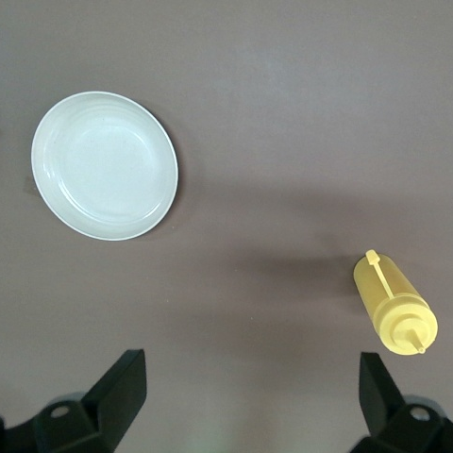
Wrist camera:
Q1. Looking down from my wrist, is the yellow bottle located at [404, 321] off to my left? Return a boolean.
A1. False

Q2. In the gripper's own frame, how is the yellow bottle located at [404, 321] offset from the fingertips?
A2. 14.2 cm right / 6.1 cm down / 20.6 cm forward

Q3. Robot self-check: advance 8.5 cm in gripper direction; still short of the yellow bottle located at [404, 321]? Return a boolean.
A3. True

